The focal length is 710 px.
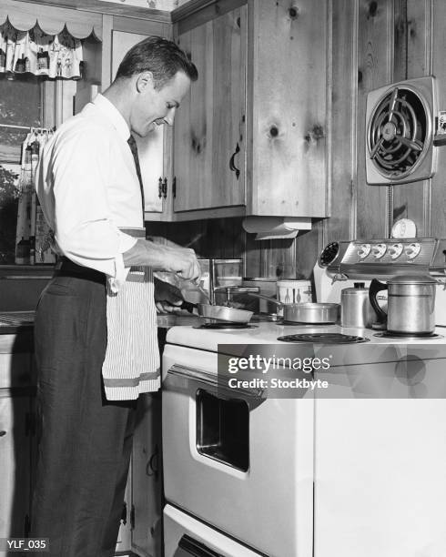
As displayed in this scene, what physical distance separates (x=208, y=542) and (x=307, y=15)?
181 centimetres

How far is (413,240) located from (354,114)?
22.2 inches

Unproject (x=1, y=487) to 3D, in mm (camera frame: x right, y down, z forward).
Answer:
(-742, 699, 2363)

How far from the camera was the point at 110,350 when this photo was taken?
1846 millimetres

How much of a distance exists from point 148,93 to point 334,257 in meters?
0.91

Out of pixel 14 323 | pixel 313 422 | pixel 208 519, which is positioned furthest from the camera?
pixel 14 323

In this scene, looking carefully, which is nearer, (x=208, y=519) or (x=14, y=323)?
(x=208, y=519)

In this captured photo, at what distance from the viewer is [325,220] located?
103 inches

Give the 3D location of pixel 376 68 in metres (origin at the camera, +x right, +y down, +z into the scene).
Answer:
(0.52, -0.71, 2.38)

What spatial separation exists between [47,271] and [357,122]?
147cm

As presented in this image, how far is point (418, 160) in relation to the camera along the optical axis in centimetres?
219

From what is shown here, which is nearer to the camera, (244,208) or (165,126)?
(244,208)

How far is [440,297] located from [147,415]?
1.02m

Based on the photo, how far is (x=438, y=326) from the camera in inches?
83.4

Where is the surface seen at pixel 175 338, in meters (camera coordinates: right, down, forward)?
(-0.14, 0.18, 2.12)

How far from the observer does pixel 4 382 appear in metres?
2.36

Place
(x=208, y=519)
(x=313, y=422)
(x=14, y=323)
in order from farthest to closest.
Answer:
(x=14, y=323)
(x=208, y=519)
(x=313, y=422)

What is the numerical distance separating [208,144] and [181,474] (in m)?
1.32

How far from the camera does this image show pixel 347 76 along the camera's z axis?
2508mm

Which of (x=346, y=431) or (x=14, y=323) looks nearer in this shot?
(x=346, y=431)

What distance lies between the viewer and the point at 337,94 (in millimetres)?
2551

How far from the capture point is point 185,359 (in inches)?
80.1

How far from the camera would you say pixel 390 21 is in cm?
233
